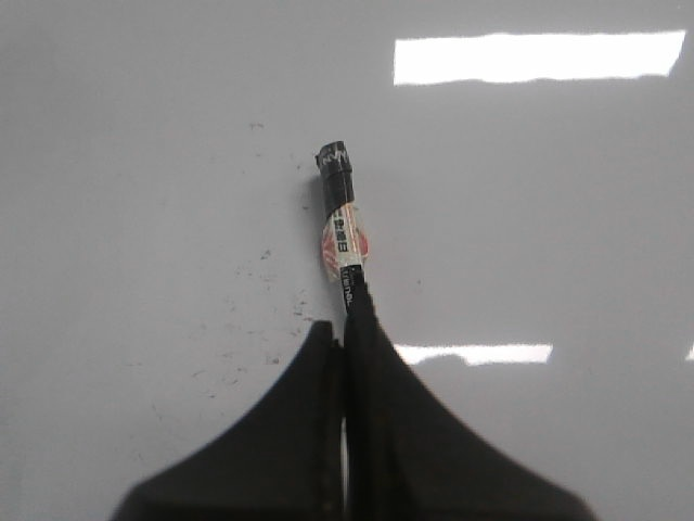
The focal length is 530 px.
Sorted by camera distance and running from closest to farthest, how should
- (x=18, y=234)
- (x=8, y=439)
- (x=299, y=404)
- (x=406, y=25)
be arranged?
(x=299, y=404), (x=8, y=439), (x=18, y=234), (x=406, y=25)

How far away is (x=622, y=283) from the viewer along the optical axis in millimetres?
349

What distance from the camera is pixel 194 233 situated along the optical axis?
0.352 meters

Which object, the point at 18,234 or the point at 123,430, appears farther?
the point at 18,234

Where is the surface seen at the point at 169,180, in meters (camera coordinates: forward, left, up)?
(0.361, 0.121, 0.038)

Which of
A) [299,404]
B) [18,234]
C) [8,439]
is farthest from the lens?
[18,234]

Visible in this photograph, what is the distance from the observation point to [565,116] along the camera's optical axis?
379mm

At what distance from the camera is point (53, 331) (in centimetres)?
33.4

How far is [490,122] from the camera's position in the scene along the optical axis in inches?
14.86

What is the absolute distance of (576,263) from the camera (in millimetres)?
352

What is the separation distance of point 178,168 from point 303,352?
0.285 metres

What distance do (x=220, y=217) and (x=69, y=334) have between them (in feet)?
0.383

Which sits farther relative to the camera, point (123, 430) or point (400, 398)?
point (123, 430)

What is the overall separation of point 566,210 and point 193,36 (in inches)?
11.45

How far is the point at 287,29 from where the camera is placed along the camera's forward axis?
0.392 meters

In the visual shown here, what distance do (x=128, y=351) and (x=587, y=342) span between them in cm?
28.8

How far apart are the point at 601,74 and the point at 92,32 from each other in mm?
369

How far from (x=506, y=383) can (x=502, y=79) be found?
21.2 cm

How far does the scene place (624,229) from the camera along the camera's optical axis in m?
0.358

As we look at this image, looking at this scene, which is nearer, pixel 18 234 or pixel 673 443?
pixel 673 443

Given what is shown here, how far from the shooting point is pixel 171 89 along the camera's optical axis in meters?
0.378

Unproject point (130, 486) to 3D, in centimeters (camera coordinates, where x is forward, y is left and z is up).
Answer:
(31.3, 12.7, -14.6)

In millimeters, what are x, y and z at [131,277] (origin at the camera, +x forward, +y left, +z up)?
(344, 139, -26)
